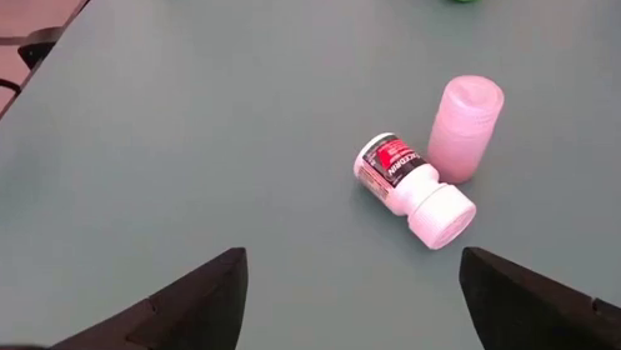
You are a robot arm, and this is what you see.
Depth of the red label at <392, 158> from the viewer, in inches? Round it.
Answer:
9 inches
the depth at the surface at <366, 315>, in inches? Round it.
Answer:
8 inches
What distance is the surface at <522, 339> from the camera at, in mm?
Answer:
77 millimeters
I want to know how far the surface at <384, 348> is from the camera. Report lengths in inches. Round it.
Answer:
8 inches
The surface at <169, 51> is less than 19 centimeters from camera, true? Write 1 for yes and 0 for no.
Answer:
0
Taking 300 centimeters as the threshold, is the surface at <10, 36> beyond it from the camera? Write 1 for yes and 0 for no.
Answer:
0
